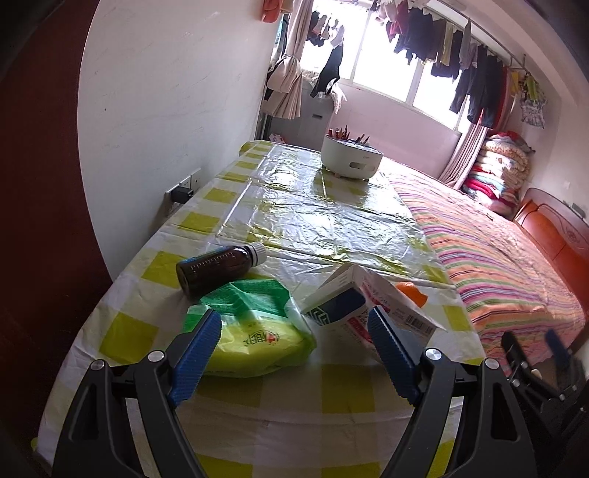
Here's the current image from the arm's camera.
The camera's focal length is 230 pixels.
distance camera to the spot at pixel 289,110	1.5 meters
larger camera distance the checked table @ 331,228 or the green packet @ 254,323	The checked table
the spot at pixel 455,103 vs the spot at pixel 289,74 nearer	The spot at pixel 289,74
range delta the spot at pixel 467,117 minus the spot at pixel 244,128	0.5 meters
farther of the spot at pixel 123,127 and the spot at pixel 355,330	The spot at pixel 123,127
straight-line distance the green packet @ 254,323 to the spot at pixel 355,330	0.1 meters
